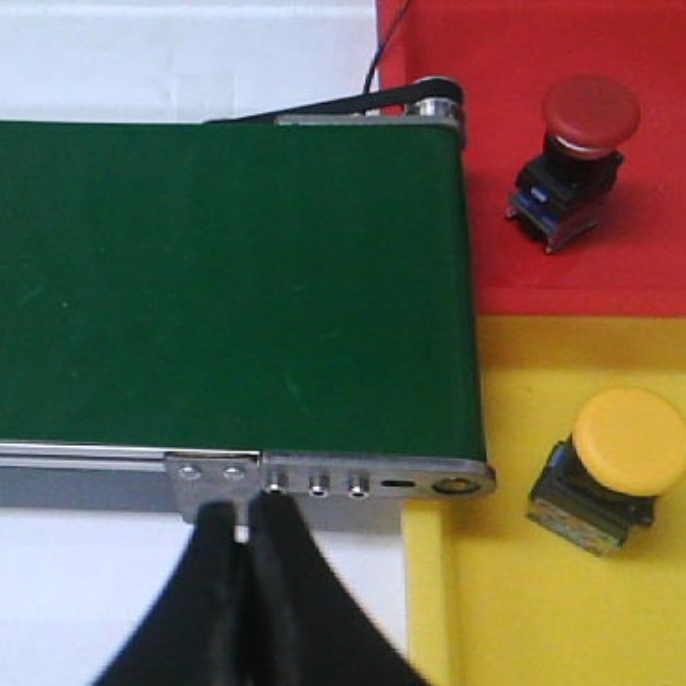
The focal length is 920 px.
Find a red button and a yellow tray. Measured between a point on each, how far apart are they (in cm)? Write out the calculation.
Red button: at (589, 110), depth ≈ 37.1 cm
Yellow tray: at (673, 660), depth ≈ 33.8 cm
Difference across the image ≈ 20.9 cm
Depth difference = 37.1 − 33.8 = 3.3 cm
Distance = √(difference across the image² + depth difference²) = √(20.9² + 3.3²) = 21.2 cm
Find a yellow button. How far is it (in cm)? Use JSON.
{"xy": [631, 437], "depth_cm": 30.3}
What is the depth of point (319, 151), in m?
0.380
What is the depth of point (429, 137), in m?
0.381
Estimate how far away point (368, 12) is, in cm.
52.0
